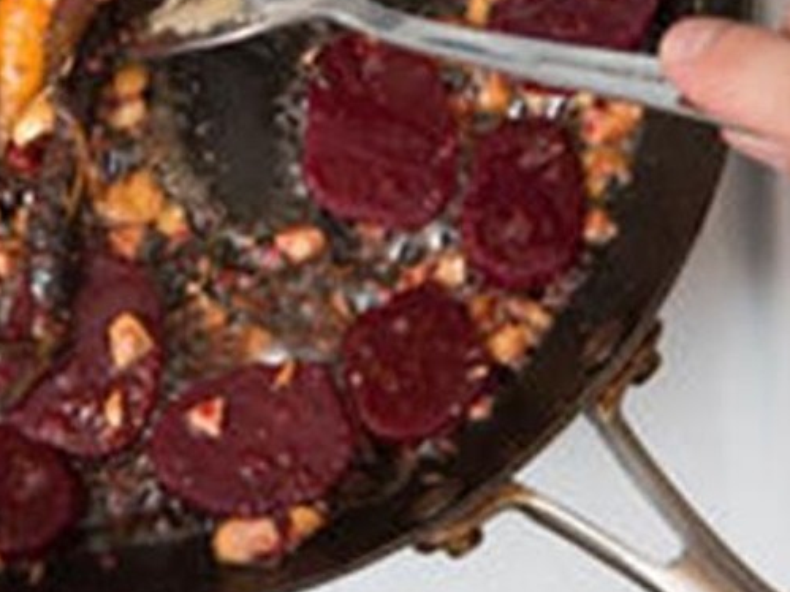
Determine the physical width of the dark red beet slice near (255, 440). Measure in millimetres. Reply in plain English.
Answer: To fit around the dark red beet slice near (255, 440), the fingers should spread 44 mm.
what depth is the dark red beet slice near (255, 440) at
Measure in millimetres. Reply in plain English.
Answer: Relative to the camera, the dark red beet slice near (255, 440) sits at a depth of 918 mm.
